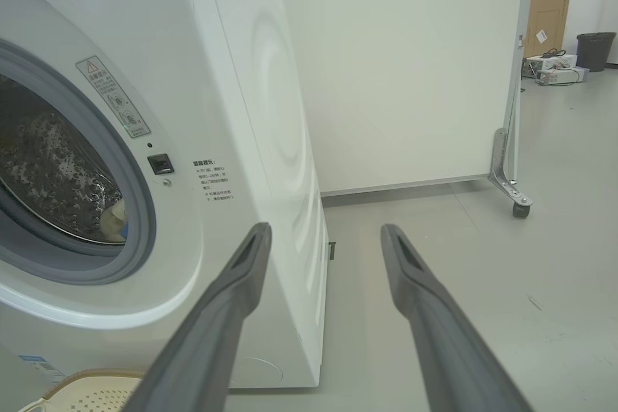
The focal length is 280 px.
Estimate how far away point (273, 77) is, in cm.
42.3
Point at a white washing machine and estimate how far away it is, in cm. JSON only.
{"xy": [270, 114], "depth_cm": 38.4}
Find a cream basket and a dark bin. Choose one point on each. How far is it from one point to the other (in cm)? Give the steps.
Cream basket: pixel (87, 391), depth ≈ 47.2 cm
Dark bin: pixel (595, 51), depth ≈ 222.0 cm
Gap across the image ≈ 326.5 cm
Depth gap = 222.0 - 47.2 = 174.8 cm
Distance = sqrt(gap across the image^2 + depth gap^2) = sqrt(326.5^2 + 174.8^2) = 370.3 cm
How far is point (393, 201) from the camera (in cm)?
104.0
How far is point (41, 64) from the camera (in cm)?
25.3
